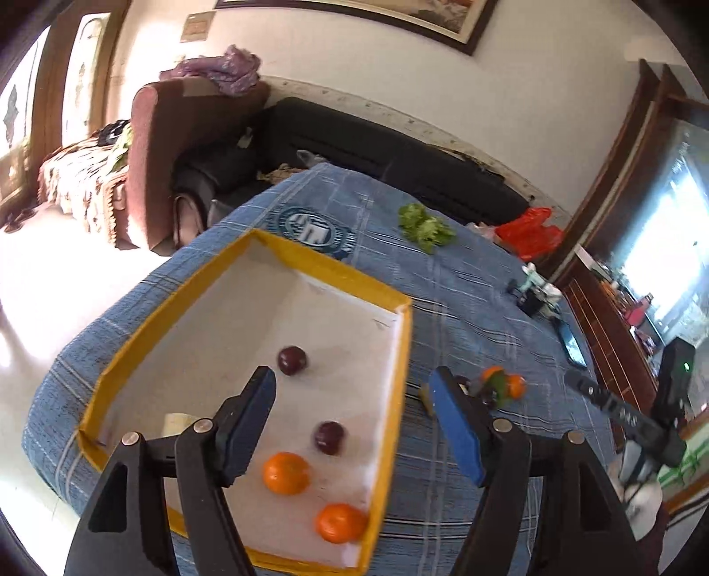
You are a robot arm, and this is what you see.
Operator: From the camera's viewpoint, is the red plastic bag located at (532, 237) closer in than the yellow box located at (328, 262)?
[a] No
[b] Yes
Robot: [a] No
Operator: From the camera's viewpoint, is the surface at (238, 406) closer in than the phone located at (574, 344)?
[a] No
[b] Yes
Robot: [b] Yes
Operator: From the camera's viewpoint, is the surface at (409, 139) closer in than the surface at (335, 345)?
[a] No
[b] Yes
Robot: [a] No
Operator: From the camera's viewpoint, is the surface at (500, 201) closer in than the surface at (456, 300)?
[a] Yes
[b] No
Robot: [b] No
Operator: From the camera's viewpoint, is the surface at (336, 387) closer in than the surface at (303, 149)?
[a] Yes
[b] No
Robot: [a] Yes
